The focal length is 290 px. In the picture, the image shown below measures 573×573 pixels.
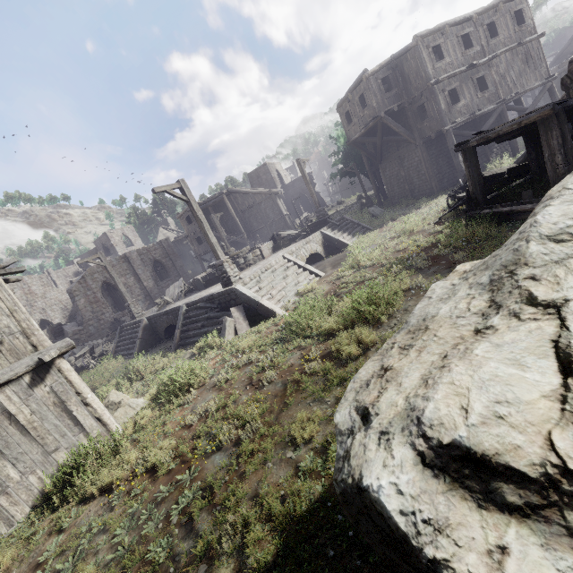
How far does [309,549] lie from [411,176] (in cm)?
2452

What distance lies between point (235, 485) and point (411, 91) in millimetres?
23841

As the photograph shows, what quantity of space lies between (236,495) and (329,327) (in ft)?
13.8

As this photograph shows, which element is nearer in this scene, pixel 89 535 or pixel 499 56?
pixel 89 535

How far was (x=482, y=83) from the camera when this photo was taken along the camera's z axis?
18938 millimetres

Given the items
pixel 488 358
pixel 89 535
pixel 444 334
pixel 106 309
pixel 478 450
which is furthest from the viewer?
pixel 106 309

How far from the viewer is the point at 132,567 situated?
3.60m

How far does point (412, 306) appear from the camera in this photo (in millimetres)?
6699

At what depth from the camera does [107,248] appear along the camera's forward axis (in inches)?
2402

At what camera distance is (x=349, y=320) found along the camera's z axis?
7.09 metres

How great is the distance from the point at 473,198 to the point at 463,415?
11.4 m

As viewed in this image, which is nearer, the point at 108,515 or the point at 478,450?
the point at 478,450

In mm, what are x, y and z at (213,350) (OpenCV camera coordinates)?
(-2658, 2332, 10438)

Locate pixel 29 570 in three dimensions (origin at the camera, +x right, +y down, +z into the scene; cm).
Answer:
(-396, 437, 440)

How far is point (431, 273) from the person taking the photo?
315 inches

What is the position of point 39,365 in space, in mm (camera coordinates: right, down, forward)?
(-5529, 1776, 6422)

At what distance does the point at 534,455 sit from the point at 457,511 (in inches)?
14.9

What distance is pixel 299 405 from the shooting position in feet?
16.9

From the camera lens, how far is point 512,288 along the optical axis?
202 cm

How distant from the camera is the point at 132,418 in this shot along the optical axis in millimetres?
8055

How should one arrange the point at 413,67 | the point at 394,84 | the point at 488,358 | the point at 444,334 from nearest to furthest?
1. the point at 488,358
2. the point at 444,334
3. the point at 413,67
4. the point at 394,84

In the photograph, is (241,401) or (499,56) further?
(499,56)

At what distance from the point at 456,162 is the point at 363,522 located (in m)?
22.3
